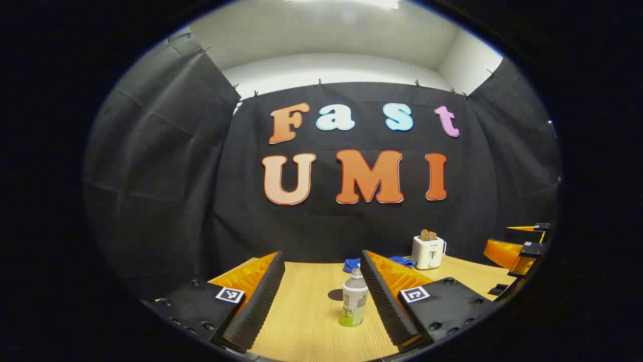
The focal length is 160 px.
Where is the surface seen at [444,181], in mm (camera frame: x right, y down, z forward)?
(741, -14, 759)

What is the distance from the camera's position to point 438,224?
73.7 centimetres

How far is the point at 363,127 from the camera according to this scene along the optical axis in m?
0.893

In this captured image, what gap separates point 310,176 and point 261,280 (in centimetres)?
76.8

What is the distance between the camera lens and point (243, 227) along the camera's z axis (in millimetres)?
821

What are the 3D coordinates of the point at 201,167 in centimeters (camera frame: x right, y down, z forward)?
(-68.0, -10.3, 72.2)

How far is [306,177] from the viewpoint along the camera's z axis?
2.775 feet

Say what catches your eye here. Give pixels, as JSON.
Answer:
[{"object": "water bottle", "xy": [354, 304]}]

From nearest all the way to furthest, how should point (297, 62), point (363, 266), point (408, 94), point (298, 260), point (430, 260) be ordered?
1. point (363, 266)
2. point (430, 260)
3. point (298, 260)
4. point (408, 94)
5. point (297, 62)

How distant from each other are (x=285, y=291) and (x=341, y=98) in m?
1.305

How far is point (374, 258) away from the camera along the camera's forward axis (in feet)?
0.403

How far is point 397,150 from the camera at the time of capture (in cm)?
82.4

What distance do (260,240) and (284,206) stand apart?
0.273 m

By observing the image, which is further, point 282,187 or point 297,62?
point 297,62

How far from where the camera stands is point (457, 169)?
751mm

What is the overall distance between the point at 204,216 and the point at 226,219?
0.149 meters

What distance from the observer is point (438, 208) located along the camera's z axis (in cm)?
74.6

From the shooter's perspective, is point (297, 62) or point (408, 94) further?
point (297, 62)
